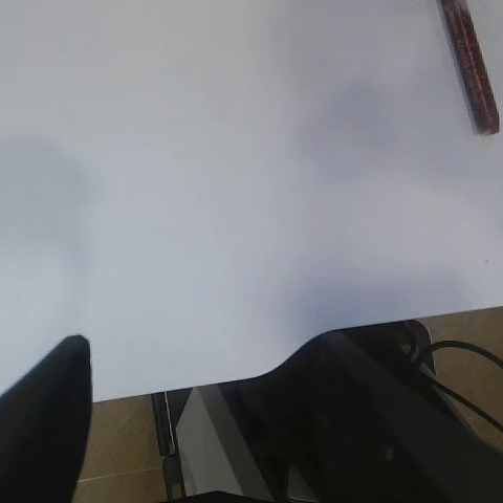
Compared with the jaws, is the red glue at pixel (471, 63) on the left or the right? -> Right.
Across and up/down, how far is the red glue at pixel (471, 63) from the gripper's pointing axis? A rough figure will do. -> It's 19cm right and 5cm up.
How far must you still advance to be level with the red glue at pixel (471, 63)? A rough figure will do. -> Close to 28cm.
